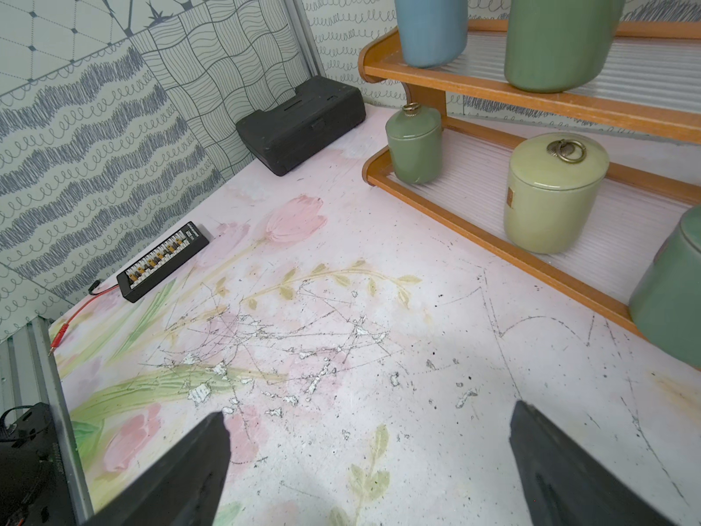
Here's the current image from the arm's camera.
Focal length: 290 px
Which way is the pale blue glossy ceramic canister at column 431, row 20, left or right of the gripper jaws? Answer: right
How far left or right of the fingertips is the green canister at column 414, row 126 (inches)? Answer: right: 2.2 in
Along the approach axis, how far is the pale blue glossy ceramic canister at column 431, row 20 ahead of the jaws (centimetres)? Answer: 30.5 cm
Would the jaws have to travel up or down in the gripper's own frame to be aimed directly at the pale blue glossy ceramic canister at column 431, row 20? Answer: up
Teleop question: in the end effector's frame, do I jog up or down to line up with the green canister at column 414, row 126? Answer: up
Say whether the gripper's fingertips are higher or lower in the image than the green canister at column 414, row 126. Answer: lower
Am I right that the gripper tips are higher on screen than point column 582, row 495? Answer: yes
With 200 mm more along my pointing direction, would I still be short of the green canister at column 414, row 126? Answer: yes
